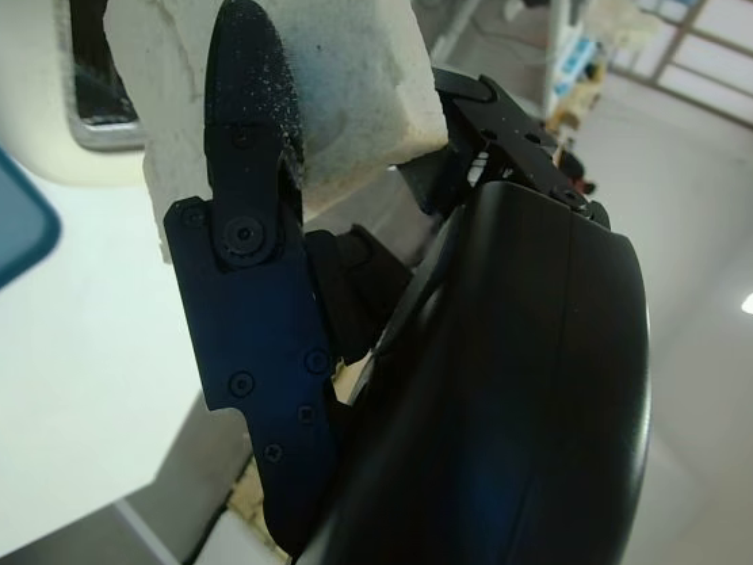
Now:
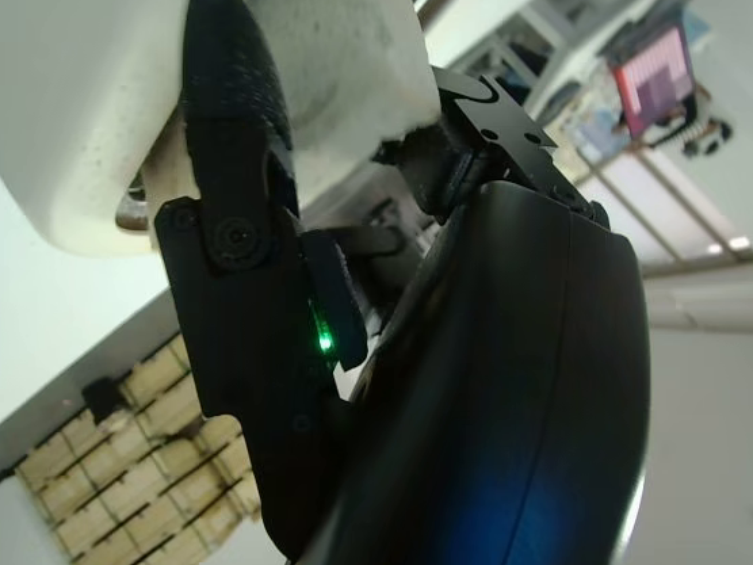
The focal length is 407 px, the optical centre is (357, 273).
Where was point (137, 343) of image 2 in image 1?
hidden
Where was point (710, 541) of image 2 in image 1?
out of view
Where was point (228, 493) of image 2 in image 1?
hidden
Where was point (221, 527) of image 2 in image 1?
hidden
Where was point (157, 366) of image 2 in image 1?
hidden
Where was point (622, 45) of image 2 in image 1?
out of view
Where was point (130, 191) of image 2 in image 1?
[79, 118]
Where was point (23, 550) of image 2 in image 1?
out of view
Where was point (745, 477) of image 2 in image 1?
out of view
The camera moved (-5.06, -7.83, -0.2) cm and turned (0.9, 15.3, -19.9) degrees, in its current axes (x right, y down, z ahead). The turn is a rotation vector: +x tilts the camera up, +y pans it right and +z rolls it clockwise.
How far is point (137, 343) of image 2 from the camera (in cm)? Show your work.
Same point in image 1: hidden, so can't triangulate
Depth ≈ 311.8 cm
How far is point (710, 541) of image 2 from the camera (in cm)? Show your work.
Same point in image 1: out of view, so can't triangulate
Depth ≈ 197.9 cm
